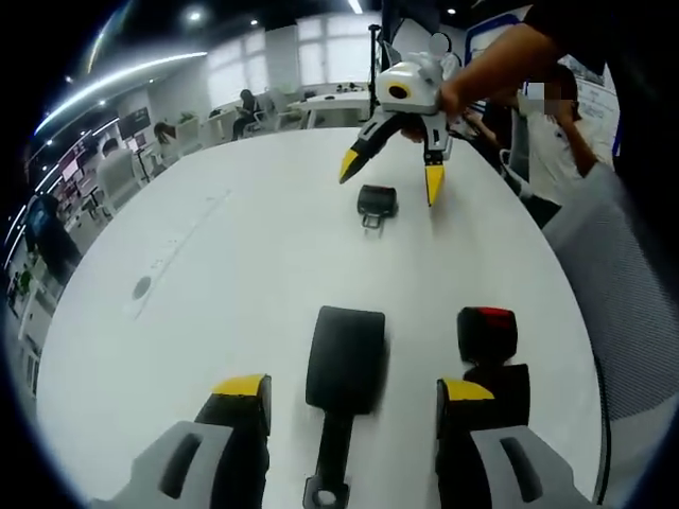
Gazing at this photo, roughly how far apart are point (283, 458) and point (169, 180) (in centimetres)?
77.1

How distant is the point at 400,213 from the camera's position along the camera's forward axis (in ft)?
0.972

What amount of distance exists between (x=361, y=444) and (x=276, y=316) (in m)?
0.131

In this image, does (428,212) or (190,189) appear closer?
(428,212)

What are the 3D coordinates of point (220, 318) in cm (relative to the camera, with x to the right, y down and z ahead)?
(-12.7, 4.3, 19.3)

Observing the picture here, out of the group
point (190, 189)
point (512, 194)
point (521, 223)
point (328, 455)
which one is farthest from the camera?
point (190, 189)

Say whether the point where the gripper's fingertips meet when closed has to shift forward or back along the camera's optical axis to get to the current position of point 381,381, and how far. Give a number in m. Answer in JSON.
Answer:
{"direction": "forward", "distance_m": 0.042}

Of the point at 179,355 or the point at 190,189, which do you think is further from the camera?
the point at 190,189

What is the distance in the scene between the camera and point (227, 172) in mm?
444

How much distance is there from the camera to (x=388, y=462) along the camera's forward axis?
115 millimetres

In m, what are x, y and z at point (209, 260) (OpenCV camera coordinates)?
(-0.177, -0.019, 0.247)

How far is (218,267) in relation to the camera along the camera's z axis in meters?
0.238

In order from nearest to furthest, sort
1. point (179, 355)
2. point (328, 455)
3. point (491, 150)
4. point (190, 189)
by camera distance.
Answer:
point (328, 455), point (179, 355), point (190, 189), point (491, 150)

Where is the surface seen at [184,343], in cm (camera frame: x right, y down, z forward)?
(-16.4, 6.8, 17.3)

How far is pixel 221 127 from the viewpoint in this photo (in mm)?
3120

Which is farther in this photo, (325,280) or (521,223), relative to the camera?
(521,223)

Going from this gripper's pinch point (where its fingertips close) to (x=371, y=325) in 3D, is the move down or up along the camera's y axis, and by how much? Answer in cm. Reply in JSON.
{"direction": "up", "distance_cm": 2.2}

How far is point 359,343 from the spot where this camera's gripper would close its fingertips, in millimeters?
37

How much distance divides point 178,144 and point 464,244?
3508mm

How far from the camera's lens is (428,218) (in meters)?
0.289

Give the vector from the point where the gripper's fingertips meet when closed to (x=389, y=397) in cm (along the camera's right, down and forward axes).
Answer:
(2.7, 3.2, 3.3)

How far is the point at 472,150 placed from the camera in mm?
543

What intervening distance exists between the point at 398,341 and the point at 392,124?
0.277m

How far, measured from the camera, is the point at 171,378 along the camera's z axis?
0.147 metres

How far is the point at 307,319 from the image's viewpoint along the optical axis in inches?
7.63

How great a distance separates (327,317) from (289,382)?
61 millimetres

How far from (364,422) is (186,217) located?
41.6cm
